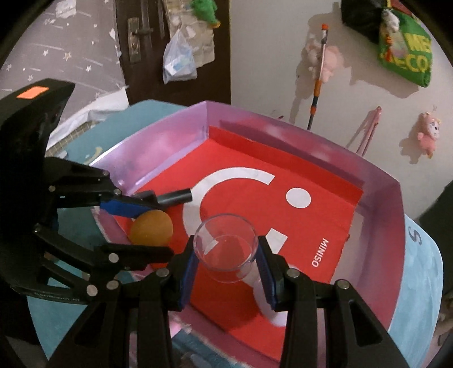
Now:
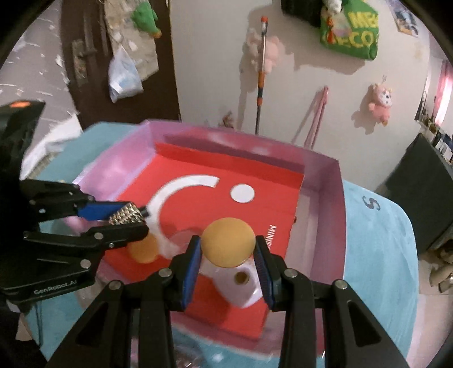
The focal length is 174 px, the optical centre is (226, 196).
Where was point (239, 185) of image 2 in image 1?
[295, 188]
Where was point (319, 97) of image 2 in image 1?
[372, 116]
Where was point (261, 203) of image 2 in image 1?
[316, 213]
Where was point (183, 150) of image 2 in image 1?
[240, 139]
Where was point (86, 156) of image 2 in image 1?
[130, 128]
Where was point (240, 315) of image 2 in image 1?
[270, 334]
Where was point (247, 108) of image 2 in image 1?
[298, 115]
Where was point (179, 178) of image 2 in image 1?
[230, 168]
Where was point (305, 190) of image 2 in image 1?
[360, 207]
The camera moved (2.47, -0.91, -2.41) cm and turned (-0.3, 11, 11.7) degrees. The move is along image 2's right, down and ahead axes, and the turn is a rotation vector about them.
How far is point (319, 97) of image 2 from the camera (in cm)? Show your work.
Same point in image 1: (372, 116)
Lens distortion: too large to triangulate
Depth by eye: about 81.3 cm
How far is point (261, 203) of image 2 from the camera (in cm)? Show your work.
Same point in image 1: (316, 213)
Lens distortion: too large to triangulate
Depth by eye: about 22.6 cm
